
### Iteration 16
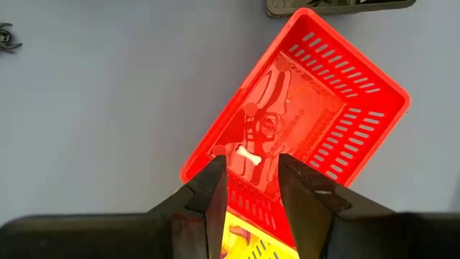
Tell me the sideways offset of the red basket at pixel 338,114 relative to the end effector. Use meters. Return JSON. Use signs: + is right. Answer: {"right_m": 0.097}
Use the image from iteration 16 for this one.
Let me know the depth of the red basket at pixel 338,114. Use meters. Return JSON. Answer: {"value_m": 0.230}

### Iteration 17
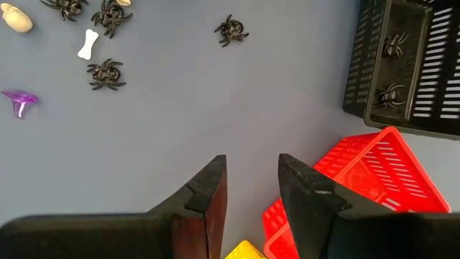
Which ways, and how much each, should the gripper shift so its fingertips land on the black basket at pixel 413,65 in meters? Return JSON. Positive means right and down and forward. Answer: {"right_m": 0.197, "down_m": -0.032, "forward_m": 0.173}
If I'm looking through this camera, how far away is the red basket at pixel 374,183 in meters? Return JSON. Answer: {"value_m": 0.263}
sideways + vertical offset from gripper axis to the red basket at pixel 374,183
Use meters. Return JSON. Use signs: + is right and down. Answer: {"right_m": 0.155, "down_m": 0.095}
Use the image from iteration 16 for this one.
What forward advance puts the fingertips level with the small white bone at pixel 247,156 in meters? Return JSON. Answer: {"value_m": 0.103}

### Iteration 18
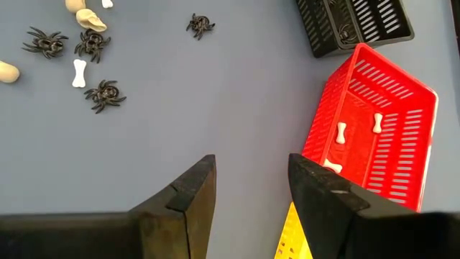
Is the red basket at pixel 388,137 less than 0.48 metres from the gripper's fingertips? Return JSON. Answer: {"value": true}

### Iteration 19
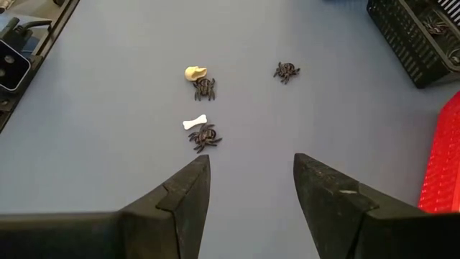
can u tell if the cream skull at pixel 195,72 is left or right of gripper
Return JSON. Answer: {"value": "left"}
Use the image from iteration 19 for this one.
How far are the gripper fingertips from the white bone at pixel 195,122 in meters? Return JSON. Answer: {"value_m": 0.146}
